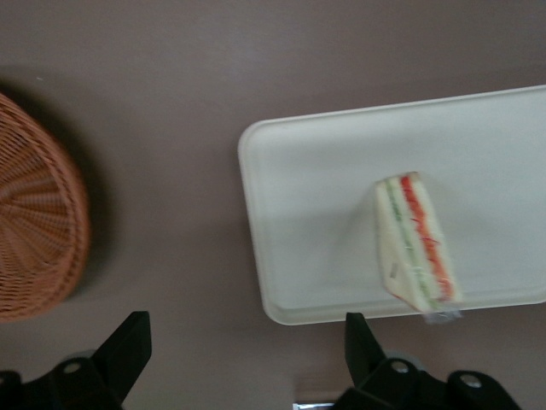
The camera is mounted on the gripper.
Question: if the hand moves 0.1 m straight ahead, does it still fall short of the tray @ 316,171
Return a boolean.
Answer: True

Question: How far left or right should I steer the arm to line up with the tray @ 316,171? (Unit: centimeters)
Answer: 6.0 cm right to line up with the tray @ 316,171.

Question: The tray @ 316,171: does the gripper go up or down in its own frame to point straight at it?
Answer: To aim directly at the tray @ 316,171, the end effector must shift, in its own frame, up.

